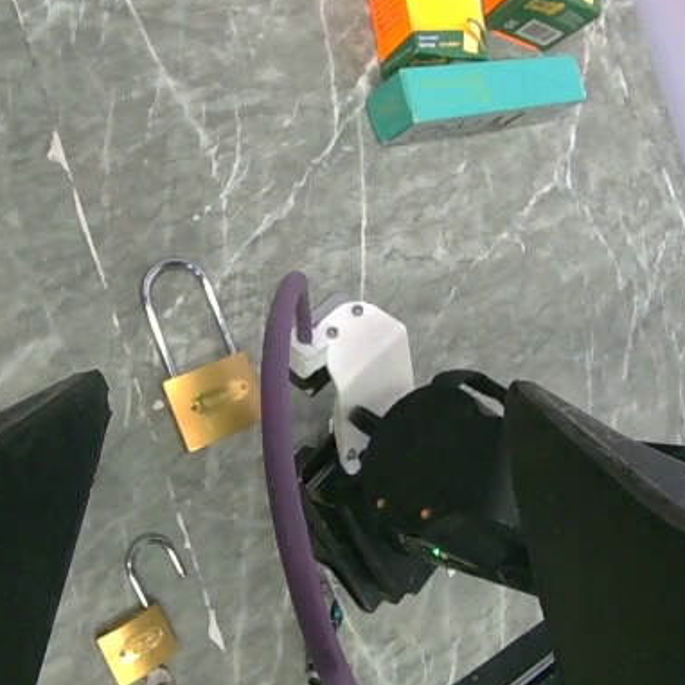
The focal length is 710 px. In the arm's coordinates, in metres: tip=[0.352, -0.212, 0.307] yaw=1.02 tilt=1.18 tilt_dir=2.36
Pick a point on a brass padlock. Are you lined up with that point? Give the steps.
Brass padlock: at (137, 644)
Going straight down, the gripper lands at: (70, 443)
Gap right in the image ≈ 0.045 m
Gap up in the image ≈ -0.107 m
Image right, in the arm's axes = (cos(yaw), sin(yaw)) = (cos(1.02), sin(1.02)) = (0.523, 0.852)
Image up, in the arm's axes = (-sin(yaw), cos(yaw)) = (-0.852, 0.523)
Move = gap right × image right + gap up × image up = 0.045 × (0.523, 0.852) + (-0.107) × (-0.852, 0.523) = (0.115, -0.018) m
Goal = tip + move = (0.352, -0.212) + (0.115, -0.018) = (0.467, -0.230) m
Length of the move = √(0.115² + (-0.018)²) = 0.116 m
Lined up (within 0.02 m)? 0.116 ≥ 0.02, so no
